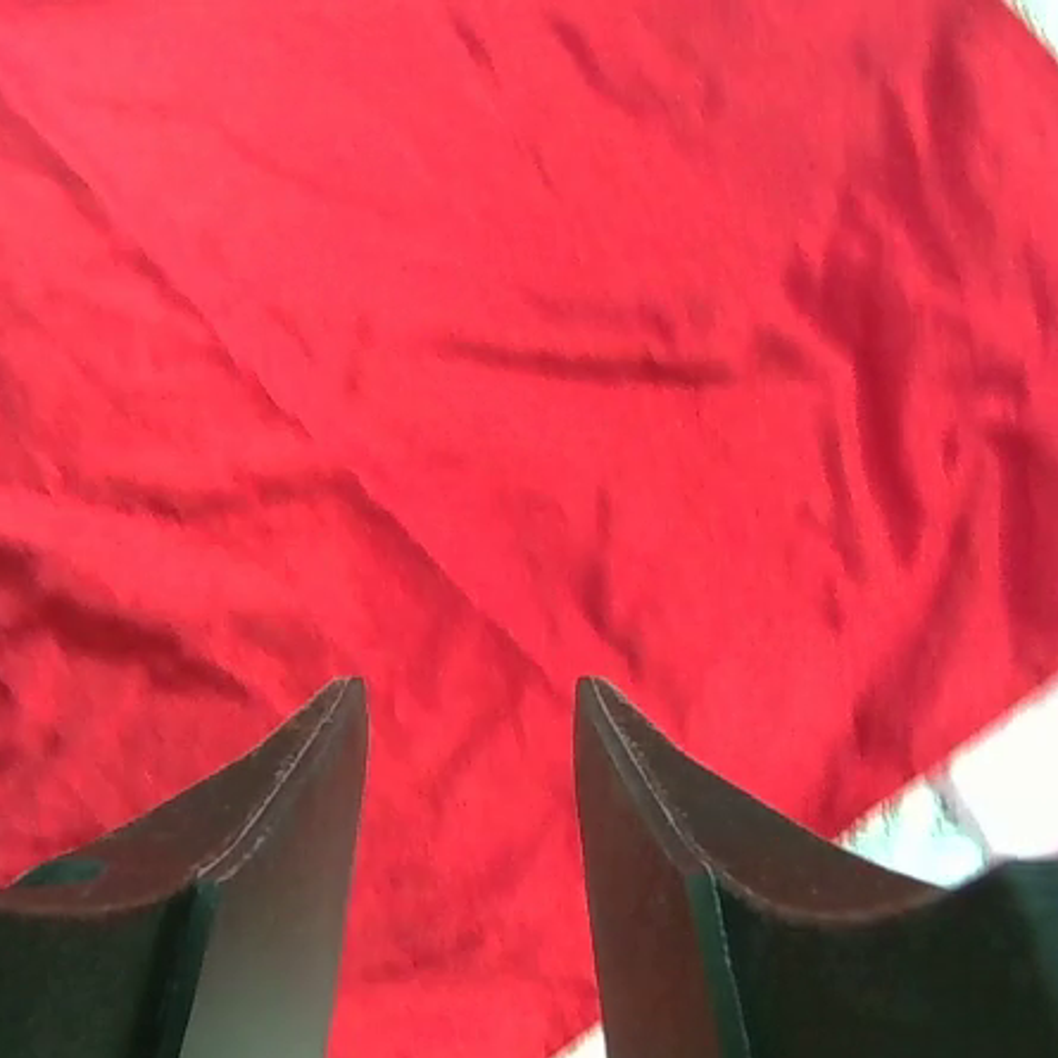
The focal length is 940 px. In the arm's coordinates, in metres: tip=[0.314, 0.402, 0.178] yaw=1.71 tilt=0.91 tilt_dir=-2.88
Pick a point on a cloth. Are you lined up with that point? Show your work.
Cloth: pixel (747, 357)
Where the gripper would land if it went straight down: (547, 653)
Offset right in the picture ≈ 0.062 m
Offset up in the picture ≈ 0.092 m
Picture right, in the arm's axes = (cos(yaw), sin(yaw)) = (cos(1.71), sin(1.71)) = (-0.139, 0.990)
Picture up, in the arm's axes = (-sin(yaw), cos(yaw)) = (-0.990, -0.139)
Move = offset right × picture right + offset up × picture up = 0.062 × (-0.139, 0.990) + 0.092 × (-0.990, -0.139) = (-0.100, 0.049) m
New position = tip + move = (0.314, 0.402) + (-0.100, 0.049) = (0.214, 0.451) m
Length of the move = √((-0.100)² + 0.049²) = 0.111 m
Lined up (within 0.02 m)? 0.111 ≥ 0.02, so no
